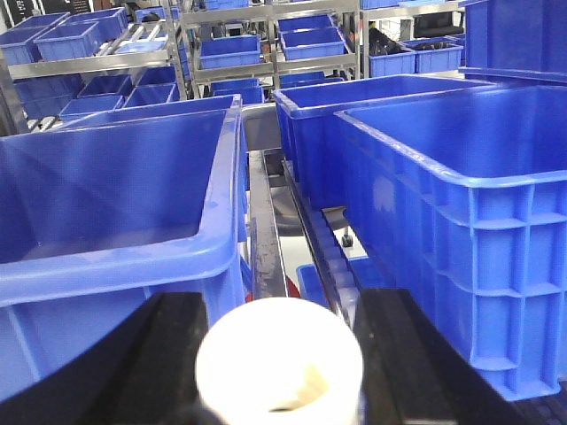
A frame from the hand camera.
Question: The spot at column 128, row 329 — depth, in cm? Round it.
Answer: approx. 9 cm

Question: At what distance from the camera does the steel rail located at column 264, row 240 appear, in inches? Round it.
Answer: approx. 22 in

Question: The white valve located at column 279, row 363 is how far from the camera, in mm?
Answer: approx. 97 mm

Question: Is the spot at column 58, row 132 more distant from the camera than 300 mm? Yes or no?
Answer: yes

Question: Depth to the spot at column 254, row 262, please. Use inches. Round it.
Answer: approx. 20 in

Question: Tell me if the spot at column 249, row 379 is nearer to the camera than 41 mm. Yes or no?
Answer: no

